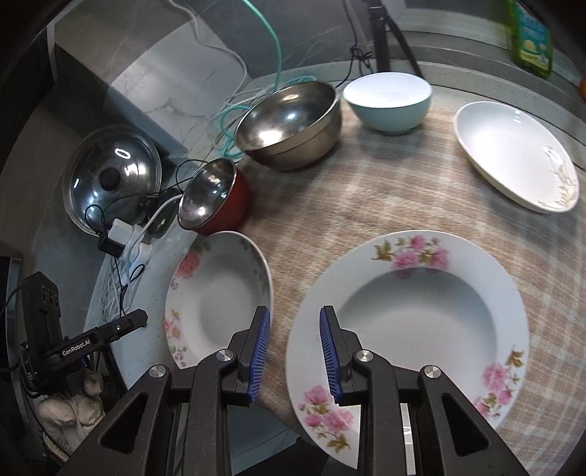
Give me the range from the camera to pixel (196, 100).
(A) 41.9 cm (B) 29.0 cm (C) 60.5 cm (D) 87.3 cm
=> A
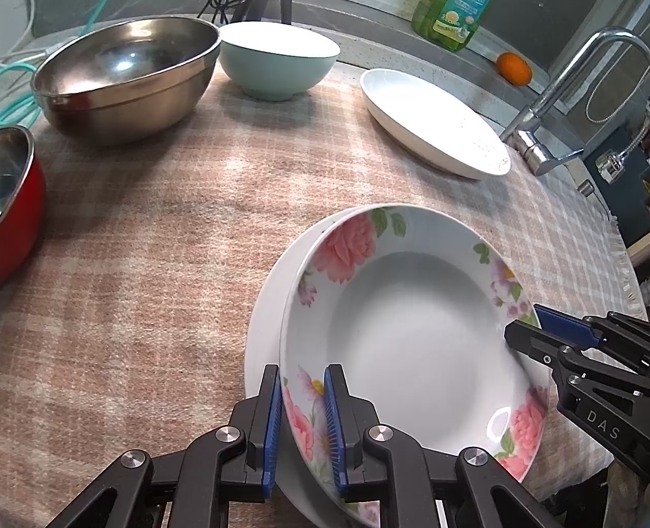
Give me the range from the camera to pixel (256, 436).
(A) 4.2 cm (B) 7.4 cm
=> B
